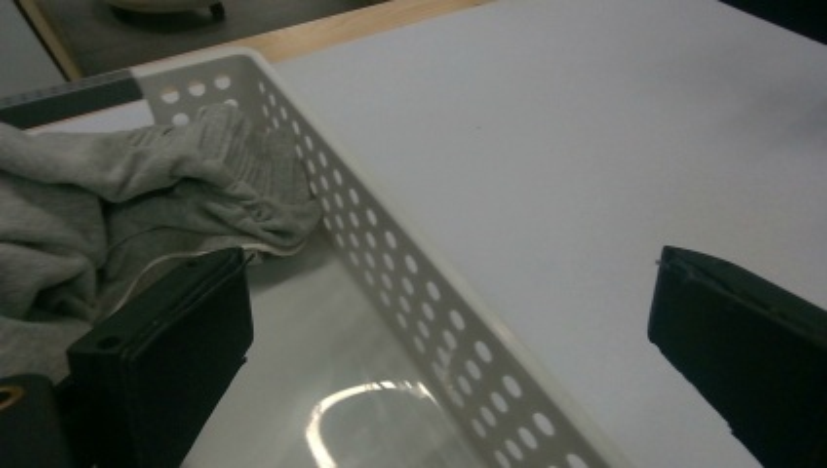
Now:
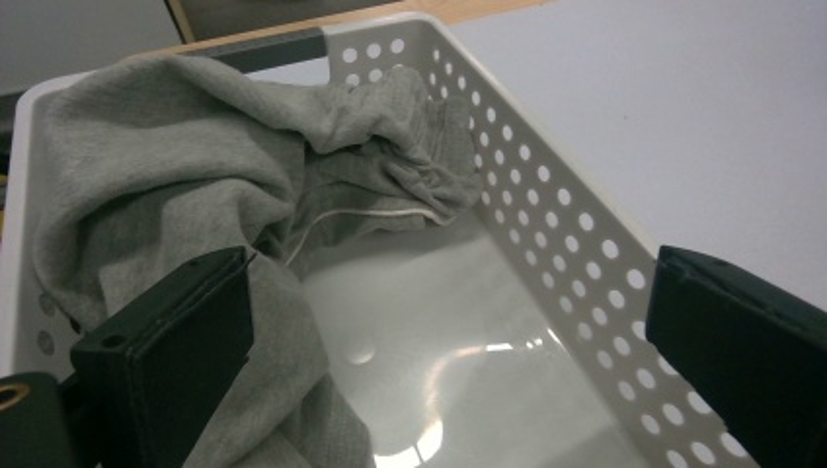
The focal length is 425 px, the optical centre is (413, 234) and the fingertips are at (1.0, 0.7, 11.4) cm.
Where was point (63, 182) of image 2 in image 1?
out of view
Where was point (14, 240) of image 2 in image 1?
out of view
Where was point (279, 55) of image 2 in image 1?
[85, 102]
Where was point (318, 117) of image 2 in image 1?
[105, 166]
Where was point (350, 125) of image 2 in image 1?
[146, 170]
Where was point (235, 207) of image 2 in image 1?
out of view
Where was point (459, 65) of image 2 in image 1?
[278, 96]
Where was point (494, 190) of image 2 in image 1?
[329, 215]
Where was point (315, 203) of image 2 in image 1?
[138, 252]
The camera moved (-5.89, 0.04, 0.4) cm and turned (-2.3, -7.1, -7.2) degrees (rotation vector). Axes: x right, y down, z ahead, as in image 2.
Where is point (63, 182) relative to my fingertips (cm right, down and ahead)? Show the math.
Match in image 1: out of view, so can't triangulate
Depth ~ 13.3 cm
Right of the camera ~ -11.1 cm
Down from the camera ~ -1.7 cm
Offset = (right, down, depth) - fingertips = (-11.1, -1.7, 13.3) - (1.0, 0.7, 11.4) = (-12.1, -2.4, 1.9) cm
Between the fingers? no
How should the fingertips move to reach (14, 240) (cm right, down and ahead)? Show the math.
Match in image 1: out of view, so can't triangulate
Depth ~ 14.2 cm
Right of the camera ~ -13.5 cm
Down from the camera ~ 0.2 cm
Offset = (right, down, depth) - fingertips = (-13.5, 0.2, 14.2) - (1.0, 0.7, 11.4) = (-14.5, -0.5, 2.8) cm
Between the fingers? no
